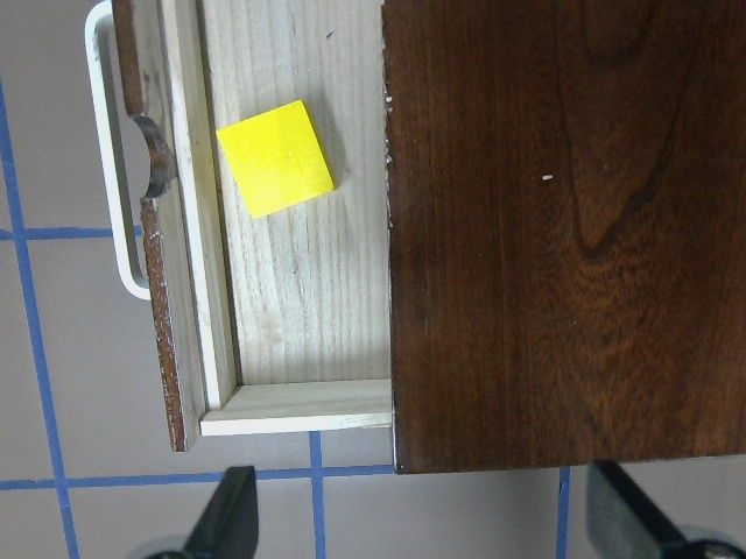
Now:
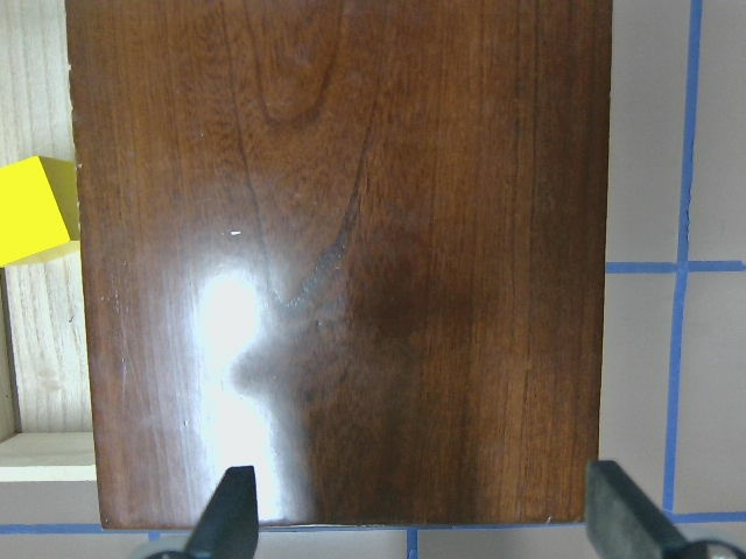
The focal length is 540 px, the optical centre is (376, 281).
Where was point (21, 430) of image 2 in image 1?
[243, 383]
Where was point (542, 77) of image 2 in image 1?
out of view
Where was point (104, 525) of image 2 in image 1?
[398, 471]
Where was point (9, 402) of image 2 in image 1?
[233, 355]
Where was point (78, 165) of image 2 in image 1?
[388, 109]
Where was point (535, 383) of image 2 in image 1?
out of view
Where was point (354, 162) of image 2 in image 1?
[672, 100]
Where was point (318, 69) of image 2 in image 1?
[644, 0]
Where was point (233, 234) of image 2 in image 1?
[544, 179]
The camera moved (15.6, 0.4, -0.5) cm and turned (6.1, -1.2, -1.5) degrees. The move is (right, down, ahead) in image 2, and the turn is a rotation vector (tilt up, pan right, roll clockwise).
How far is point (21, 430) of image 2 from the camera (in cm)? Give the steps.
In image 1: (243, 383)
Lens distortion: small
Corrected for the turn = (243, 383) rotated by (-6.1, 1.2, 1.5) degrees = (248, 440)
Parallax in x = 248 - 21 = 227 px
Pixels from centre = 248 - 376 = -128 px
Depth = (focal length × move right - pixels from centre × move ahead) / parallax = (540 × 15.6 - (-128) × (-0.5)) / 227 = (8424 - 64) / 227 = 8360 / 227 = 36.8 cm
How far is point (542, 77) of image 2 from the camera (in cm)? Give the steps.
In image 1: out of view, so can't triangulate
Depth by eye ≈ 25.8 cm
